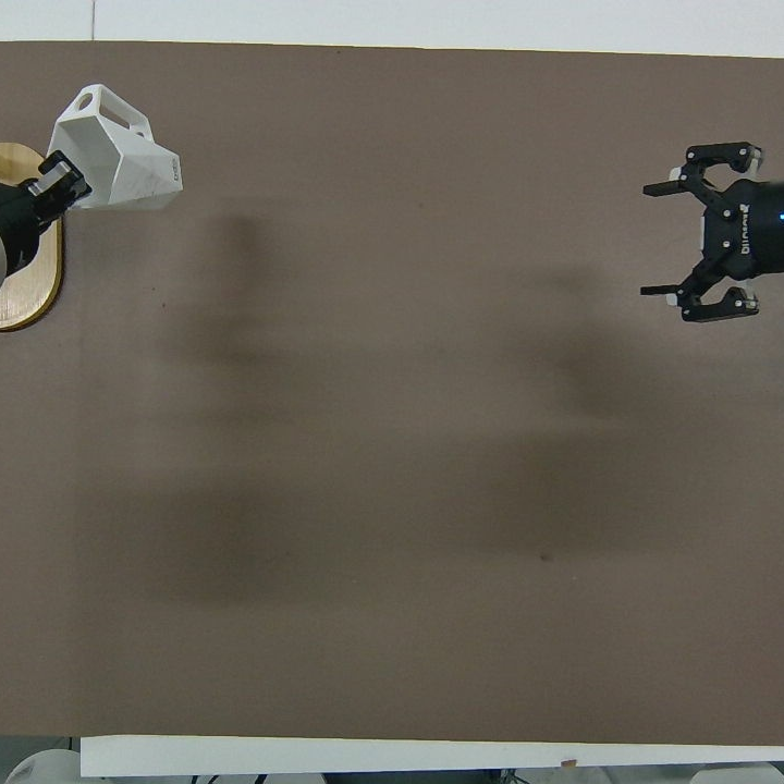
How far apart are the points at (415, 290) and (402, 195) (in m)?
0.12
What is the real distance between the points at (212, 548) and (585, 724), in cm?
45.8
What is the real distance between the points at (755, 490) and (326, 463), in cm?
48.9
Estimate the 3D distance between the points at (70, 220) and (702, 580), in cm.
83.2
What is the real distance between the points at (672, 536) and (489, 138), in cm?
50.8
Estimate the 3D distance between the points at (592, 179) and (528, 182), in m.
0.08
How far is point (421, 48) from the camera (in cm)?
88.4
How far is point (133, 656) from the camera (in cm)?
82.0
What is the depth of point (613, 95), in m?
0.88
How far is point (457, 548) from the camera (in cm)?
84.0
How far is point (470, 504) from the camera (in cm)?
84.2
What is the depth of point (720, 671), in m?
0.83
